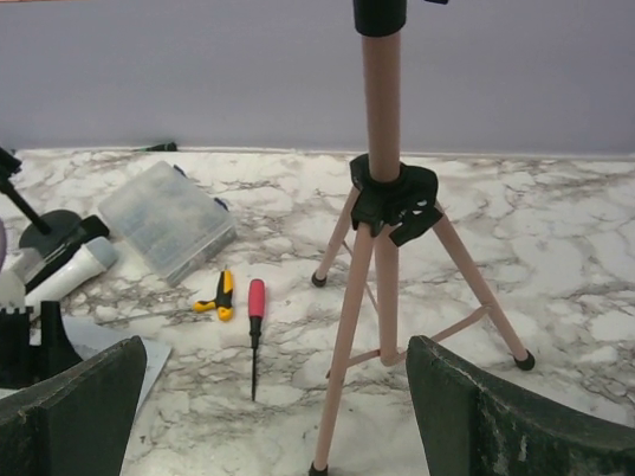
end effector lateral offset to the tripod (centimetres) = 7 right
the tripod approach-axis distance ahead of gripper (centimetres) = 15
